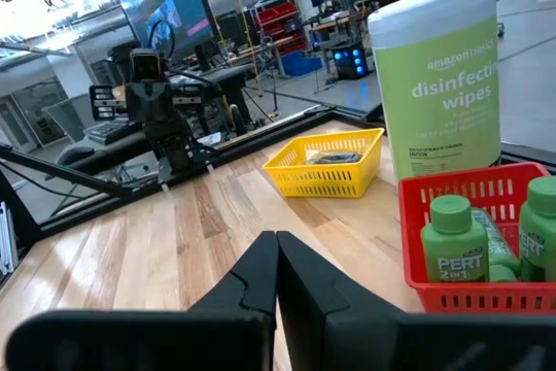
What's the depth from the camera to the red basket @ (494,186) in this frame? 309 mm
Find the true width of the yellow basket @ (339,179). 162 mm
